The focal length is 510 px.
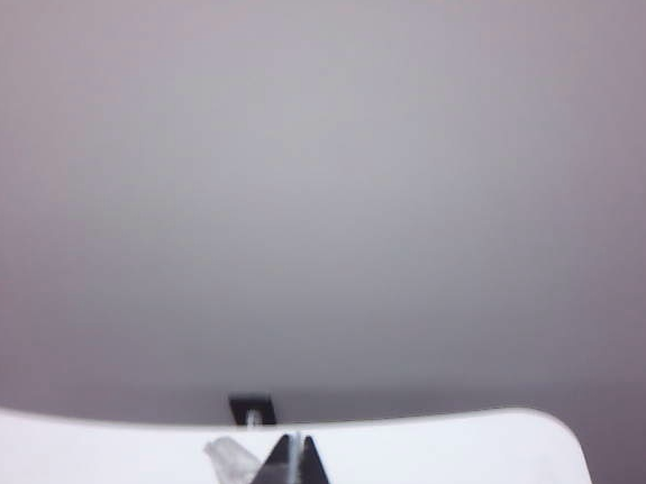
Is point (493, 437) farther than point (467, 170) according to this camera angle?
No

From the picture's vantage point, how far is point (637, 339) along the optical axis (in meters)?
0.789

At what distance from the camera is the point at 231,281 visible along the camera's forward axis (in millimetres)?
893

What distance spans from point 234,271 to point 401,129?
377 mm

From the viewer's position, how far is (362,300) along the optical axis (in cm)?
85.7

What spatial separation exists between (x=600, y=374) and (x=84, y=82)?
926 mm

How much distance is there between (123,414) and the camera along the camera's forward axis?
1141mm

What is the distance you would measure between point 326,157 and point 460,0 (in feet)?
0.873

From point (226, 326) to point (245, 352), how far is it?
0.065m

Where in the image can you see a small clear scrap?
(233, 462)

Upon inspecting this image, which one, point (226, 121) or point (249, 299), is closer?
point (226, 121)

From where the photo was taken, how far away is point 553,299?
0.783 metres

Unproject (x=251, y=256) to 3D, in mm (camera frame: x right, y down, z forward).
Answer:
(-120, 24, 858)

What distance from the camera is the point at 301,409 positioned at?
1017 millimetres

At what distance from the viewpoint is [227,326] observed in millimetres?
948

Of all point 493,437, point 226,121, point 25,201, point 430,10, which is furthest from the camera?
point 25,201

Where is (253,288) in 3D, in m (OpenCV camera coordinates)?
(-0.121, 0.080, 0.890)

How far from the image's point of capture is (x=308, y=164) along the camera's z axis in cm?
75.5
